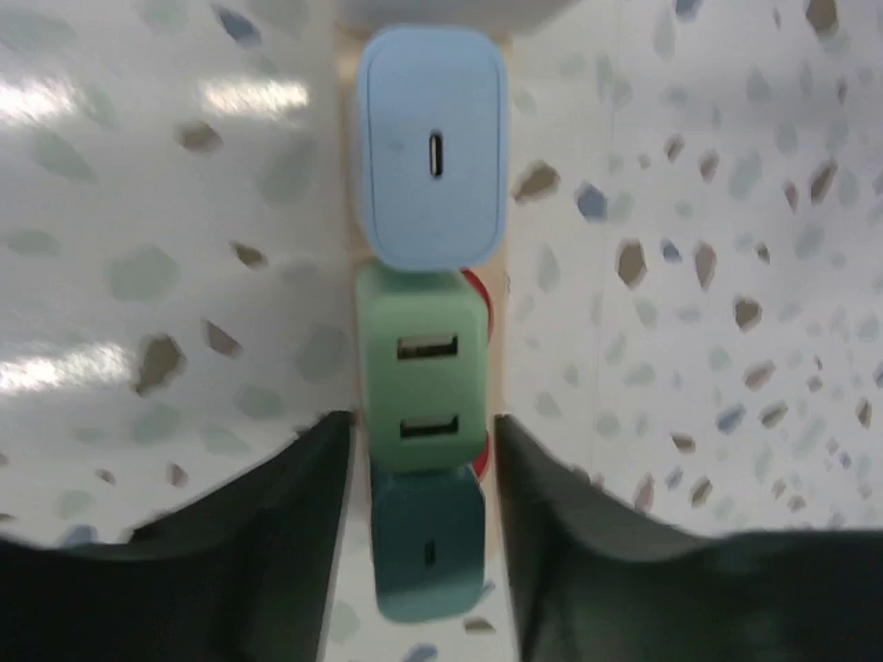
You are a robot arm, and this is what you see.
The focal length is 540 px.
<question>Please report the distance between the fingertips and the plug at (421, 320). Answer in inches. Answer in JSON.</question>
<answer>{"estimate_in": 2.0}</answer>
